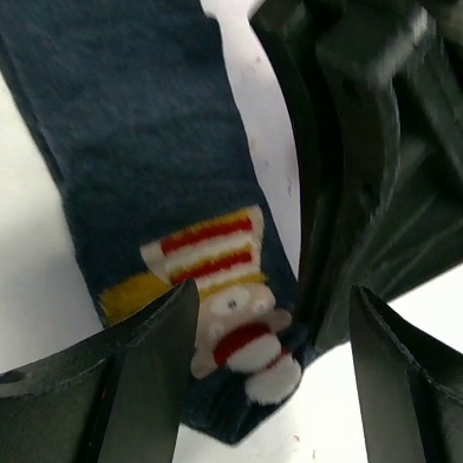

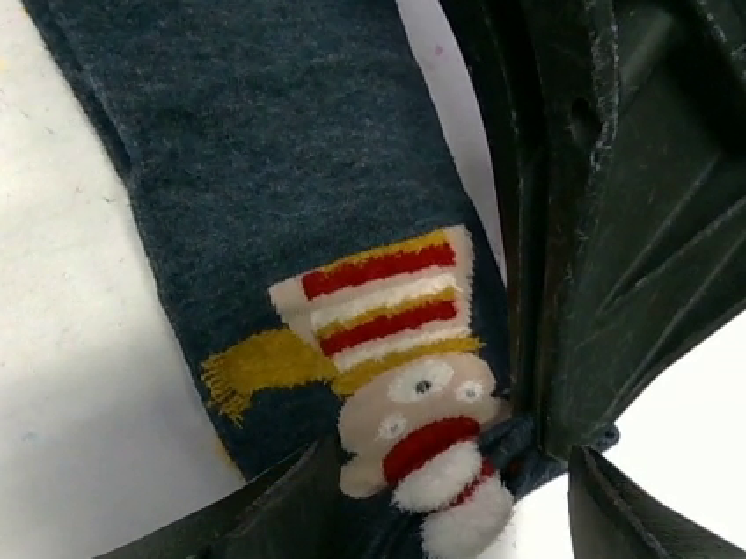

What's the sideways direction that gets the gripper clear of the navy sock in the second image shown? right
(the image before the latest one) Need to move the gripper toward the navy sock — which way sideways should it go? left
